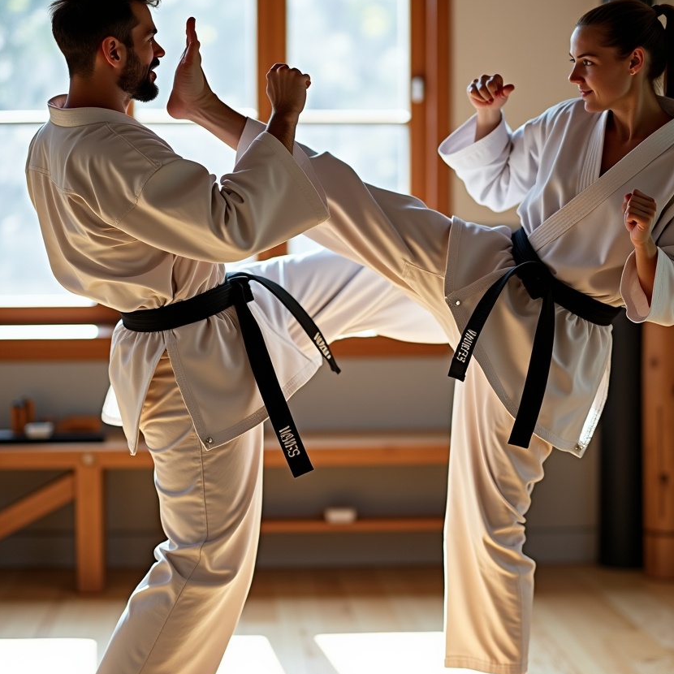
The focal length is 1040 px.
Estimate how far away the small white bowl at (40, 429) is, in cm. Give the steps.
Edge pixels: (23, 431), (54, 430)
Actual size: about 10.2 cm
Apparent size = sqrt((54 - 23)^2 + (431 - 430)^2) = 31 px
Depth = focal length * actual size / apparent size = 1040 * 10.2 / 31 = 342.2 cm
